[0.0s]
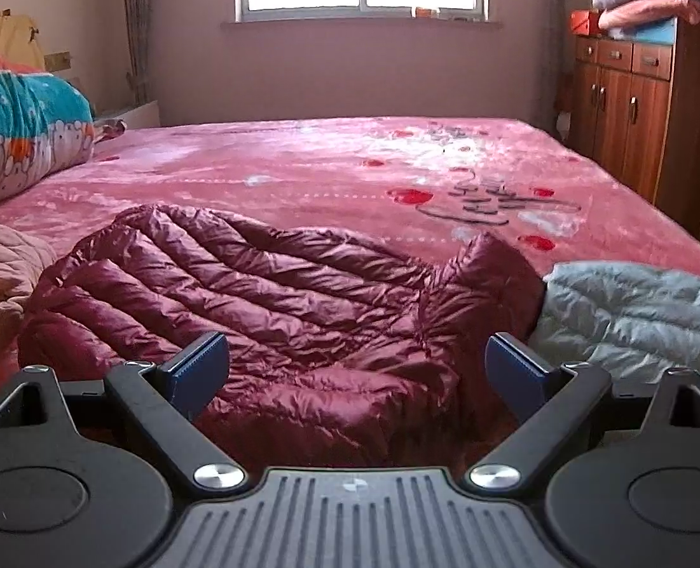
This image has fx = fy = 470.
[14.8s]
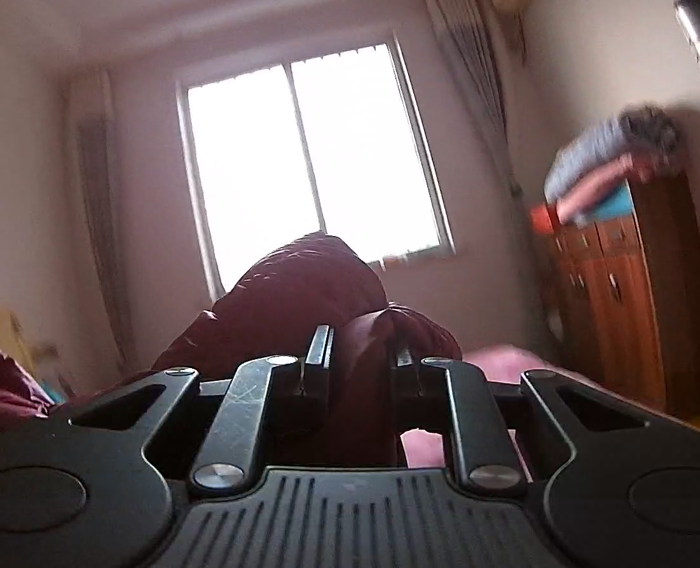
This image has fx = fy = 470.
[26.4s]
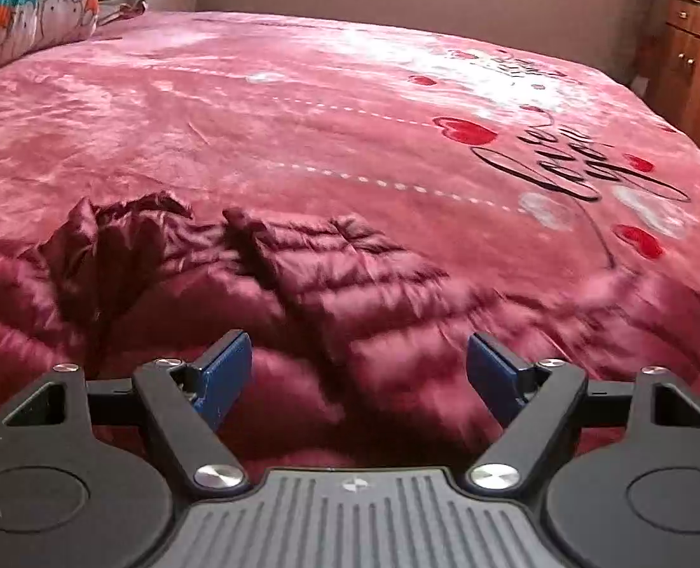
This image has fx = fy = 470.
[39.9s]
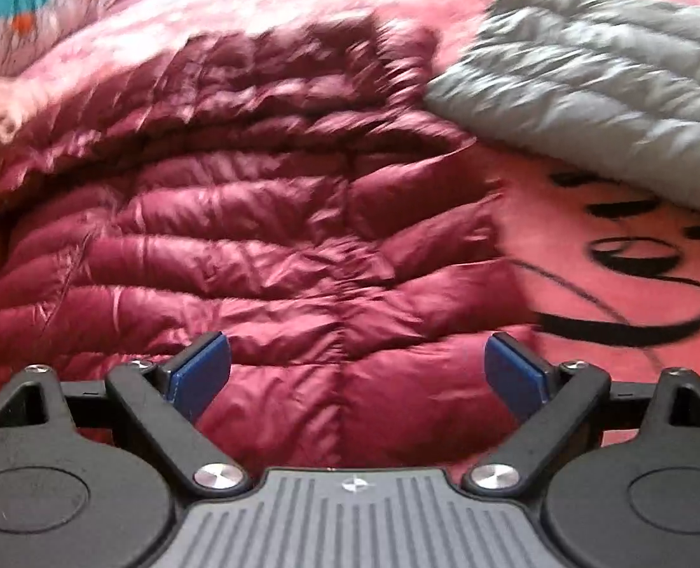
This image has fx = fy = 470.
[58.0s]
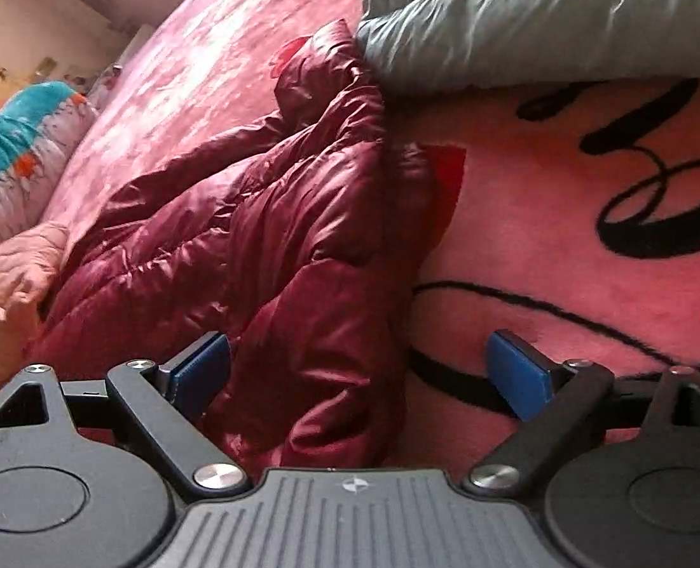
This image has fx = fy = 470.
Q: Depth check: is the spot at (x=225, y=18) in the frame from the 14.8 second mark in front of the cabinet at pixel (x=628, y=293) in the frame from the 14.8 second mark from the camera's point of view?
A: No
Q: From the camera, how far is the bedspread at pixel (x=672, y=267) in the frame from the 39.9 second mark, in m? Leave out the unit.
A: 0.23
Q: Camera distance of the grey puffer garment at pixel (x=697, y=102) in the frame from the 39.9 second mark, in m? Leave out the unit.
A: 0.23
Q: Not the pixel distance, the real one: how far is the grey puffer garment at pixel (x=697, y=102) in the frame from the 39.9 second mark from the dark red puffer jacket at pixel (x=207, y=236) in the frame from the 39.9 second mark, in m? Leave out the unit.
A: 0.33
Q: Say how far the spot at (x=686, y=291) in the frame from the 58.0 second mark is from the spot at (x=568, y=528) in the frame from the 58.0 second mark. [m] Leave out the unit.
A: 0.11
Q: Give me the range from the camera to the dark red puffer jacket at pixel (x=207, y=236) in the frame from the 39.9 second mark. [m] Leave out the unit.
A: 0.27
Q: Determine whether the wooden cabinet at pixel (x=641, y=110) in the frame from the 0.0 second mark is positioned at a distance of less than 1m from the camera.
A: No
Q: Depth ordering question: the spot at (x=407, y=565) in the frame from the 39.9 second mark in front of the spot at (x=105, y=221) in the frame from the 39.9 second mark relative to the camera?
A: Yes
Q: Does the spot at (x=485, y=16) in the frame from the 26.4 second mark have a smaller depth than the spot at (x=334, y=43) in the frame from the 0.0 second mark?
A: Yes
